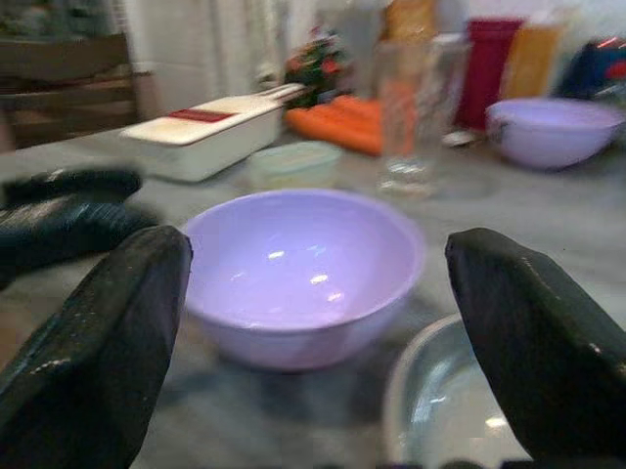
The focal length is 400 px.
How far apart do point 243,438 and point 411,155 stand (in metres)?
0.304

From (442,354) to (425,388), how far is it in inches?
0.74

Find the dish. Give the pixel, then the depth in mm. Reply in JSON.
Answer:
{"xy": [440, 410], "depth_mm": 174}

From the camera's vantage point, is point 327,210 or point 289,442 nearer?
point 289,442

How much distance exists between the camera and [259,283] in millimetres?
258

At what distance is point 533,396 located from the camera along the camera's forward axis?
6.7cm

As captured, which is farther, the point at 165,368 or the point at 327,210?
the point at 327,210

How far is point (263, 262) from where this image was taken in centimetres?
26.5

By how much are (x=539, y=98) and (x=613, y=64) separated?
8.6 cm

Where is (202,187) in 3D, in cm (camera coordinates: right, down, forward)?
(-12.2, -4.7, 44.5)

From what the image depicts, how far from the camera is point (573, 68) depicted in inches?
20.12

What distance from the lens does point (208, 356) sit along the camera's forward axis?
0.741 ft

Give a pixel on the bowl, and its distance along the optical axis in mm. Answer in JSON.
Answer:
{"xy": [302, 264], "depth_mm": 270}

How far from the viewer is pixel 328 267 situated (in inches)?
10.61

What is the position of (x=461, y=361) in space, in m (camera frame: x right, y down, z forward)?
(0.071, 0.063, 0.187)

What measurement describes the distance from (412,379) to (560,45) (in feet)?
1.730

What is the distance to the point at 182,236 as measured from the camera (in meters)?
0.092

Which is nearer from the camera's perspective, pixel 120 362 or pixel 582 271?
pixel 120 362

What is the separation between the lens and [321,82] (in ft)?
2.156
